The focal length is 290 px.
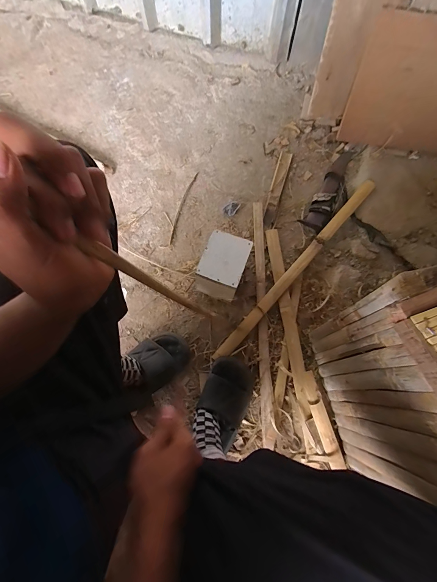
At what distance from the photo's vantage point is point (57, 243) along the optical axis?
0.521 ft

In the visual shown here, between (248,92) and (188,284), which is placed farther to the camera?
(248,92)

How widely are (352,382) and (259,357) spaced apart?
0.26 metres

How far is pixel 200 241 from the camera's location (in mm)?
846

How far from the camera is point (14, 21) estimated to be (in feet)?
3.64

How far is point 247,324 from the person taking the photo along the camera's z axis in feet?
2.48

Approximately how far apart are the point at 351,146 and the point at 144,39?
0.87m

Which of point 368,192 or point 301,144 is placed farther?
point 301,144

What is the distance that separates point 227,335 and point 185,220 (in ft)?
1.21

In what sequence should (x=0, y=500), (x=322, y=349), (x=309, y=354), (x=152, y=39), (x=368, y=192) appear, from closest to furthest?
(x=0, y=500), (x=322, y=349), (x=309, y=354), (x=368, y=192), (x=152, y=39)

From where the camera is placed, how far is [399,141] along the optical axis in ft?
2.79

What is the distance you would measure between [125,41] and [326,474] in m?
1.44

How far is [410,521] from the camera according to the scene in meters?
0.27

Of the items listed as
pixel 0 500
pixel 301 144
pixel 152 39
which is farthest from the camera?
pixel 152 39

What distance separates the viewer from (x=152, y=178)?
35.62 inches

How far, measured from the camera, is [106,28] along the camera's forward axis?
3.556 feet

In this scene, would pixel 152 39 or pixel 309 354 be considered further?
pixel 152 39

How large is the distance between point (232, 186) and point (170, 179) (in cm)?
19.6

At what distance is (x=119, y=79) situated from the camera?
102.1cm

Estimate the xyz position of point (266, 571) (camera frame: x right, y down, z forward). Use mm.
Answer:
(47, 278, 285)

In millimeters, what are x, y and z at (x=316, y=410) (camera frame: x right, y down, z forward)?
(224, 274, 659)

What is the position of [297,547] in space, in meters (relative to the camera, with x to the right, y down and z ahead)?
(0.078, 0.255, 0.285)

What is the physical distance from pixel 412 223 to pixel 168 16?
1.09 m
